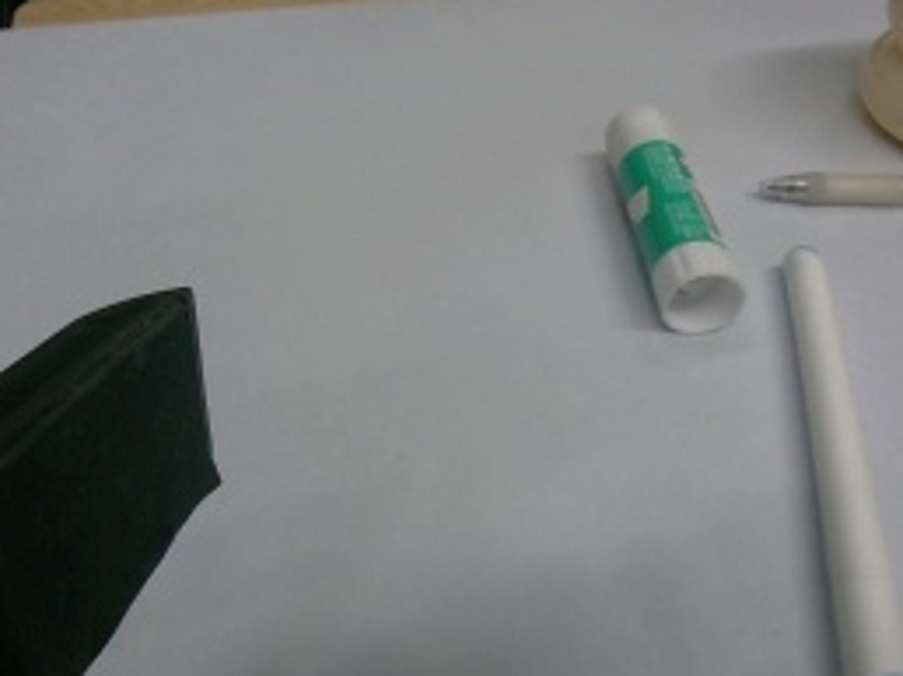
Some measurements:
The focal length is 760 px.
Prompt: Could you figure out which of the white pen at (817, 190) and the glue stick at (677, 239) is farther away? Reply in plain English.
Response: The white pen is farther.

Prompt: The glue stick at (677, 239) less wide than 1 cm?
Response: No.

